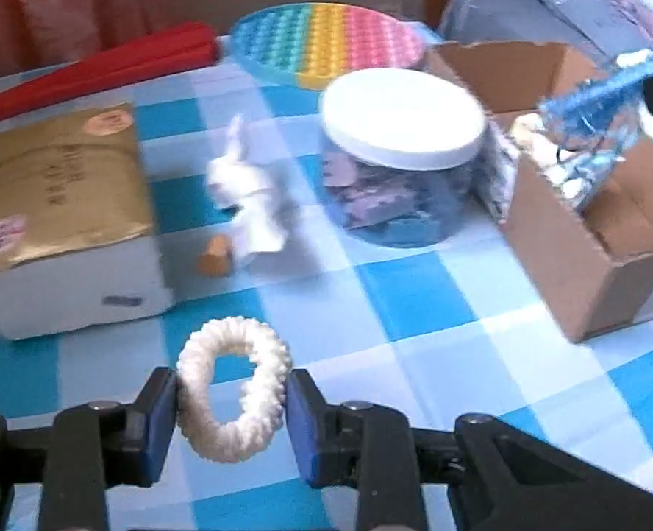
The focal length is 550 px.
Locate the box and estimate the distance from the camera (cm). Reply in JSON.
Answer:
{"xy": [629, 228], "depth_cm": 36.4}

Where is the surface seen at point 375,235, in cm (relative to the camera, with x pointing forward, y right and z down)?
(33.8, 3.0, -1.8)

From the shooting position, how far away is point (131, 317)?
28.3 cm

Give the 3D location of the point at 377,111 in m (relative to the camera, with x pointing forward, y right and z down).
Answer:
(0.316, 0.032, -0.090)

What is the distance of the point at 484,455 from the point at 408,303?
0.226m

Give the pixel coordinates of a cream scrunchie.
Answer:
[232,387]

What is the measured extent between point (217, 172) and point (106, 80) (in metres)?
0.223

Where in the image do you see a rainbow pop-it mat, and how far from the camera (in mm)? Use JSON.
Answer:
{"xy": [328, 40], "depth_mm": 537}

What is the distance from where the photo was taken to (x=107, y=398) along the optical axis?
0.827ft

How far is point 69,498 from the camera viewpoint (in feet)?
0.212

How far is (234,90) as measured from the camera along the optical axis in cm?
47.5

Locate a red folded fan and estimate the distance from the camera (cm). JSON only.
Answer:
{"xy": [85, 77], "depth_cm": 45.9}

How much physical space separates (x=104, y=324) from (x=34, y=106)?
283mm

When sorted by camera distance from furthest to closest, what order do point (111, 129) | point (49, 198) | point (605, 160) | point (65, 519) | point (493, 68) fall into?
point (493, 68)
point (605, 160)
point (111, 129)
point (49, 198)
point (65, 519)

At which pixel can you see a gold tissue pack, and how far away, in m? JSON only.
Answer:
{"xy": [63, 206], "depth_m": 0.255}

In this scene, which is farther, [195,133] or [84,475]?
[195,133]

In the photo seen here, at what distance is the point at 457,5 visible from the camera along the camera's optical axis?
1.112m

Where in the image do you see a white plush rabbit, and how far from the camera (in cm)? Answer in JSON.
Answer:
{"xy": [247, 191], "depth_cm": 32.4}

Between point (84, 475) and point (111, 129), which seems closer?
point (84, 475)

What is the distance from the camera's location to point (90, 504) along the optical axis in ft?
0.211

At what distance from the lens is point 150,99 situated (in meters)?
0.458

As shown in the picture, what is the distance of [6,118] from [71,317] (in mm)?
286

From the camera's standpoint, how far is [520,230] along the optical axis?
0.328 meters
